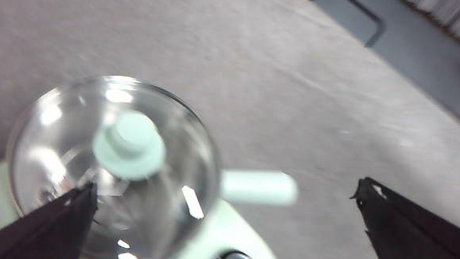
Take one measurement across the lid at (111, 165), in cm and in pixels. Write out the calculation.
True size ≈ 15.5 cm
Opposite edges: (32, 107), (197, 227)
Size in pixels = √((197 − 32)² + (227 − 107)²) = 204 px
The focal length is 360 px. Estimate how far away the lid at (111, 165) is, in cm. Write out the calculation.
Distance = focal length × true size / size in pixels = 360 × 15.5 / 204 = 27.4 cm
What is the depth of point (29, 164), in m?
0.257
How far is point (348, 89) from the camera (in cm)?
68.3
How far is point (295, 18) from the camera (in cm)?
76.6
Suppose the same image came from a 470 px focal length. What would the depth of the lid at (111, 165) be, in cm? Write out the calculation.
Distance = focal length × true size / size in pixels = 470 × 15.5 / 204 = 35.7 cm
